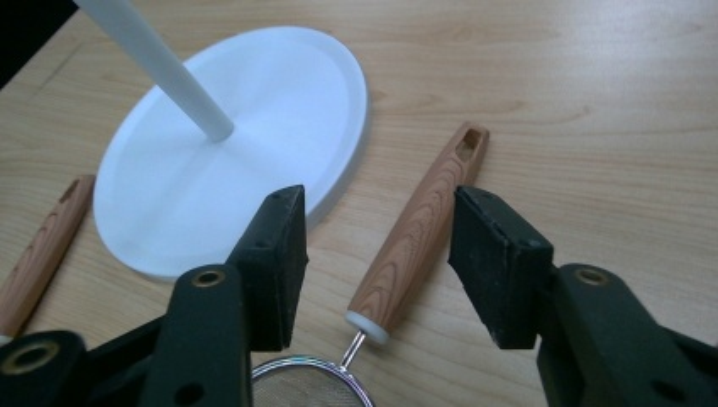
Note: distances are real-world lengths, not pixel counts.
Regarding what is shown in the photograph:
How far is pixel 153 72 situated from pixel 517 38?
0.22 m

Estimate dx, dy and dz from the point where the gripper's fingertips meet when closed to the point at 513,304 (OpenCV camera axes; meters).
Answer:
(0.024, 0.013, -0.035)

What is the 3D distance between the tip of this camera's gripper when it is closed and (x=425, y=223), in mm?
55

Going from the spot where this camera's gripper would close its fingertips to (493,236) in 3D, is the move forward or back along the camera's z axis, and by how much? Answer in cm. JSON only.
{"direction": "back", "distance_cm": 3.1}

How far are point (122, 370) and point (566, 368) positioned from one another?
79mm

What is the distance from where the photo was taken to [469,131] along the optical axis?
192 millimetres

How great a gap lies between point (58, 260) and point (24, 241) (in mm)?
58

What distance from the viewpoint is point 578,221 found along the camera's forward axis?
0.17 meters

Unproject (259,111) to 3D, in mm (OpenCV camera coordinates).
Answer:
(-66, -64, 251)

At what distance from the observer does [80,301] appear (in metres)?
0.23

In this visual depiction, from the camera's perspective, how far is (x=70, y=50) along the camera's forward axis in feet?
1.39

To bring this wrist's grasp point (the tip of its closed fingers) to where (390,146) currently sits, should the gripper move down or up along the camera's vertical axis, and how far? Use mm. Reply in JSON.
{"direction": "up", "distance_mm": 42}

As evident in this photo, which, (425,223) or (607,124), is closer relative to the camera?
(425,223)

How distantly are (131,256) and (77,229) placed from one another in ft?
0.27

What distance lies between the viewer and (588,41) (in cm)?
21.3

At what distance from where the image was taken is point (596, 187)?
0.17m

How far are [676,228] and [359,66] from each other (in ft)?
0.62

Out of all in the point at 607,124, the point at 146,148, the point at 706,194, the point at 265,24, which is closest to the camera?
the point at 706,194

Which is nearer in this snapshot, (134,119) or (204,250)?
(204,250)

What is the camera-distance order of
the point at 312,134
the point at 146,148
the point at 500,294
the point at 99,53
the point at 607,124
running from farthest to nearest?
the point at 99,53
the point at 146,148
the point at 312,134
the point at 607,124
the point at 500,294

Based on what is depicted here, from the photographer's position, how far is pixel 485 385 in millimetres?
146

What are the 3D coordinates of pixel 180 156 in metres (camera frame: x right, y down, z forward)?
(-0.122, -0.033, 0.253)

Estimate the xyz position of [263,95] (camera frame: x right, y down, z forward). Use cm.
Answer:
(-6.6, -7.6, 25.8)

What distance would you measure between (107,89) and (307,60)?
8.90 inches

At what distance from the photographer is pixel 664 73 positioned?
189 mm

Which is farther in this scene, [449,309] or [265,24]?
[265,24]

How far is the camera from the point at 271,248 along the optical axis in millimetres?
76
